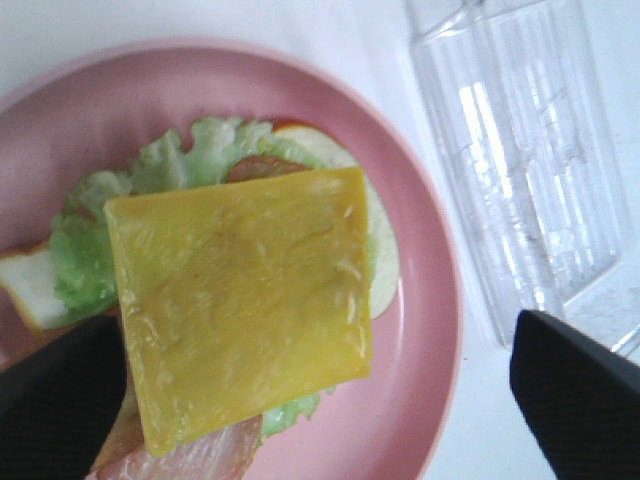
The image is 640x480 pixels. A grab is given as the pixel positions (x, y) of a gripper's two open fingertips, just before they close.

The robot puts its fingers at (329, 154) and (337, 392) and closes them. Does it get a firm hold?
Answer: Yes

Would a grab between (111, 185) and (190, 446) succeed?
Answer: Yes

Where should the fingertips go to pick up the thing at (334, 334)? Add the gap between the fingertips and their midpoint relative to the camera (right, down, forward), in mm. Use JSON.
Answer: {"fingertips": [[180, 174], [222, 435]], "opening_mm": 90, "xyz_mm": [-39, 30, 167]}

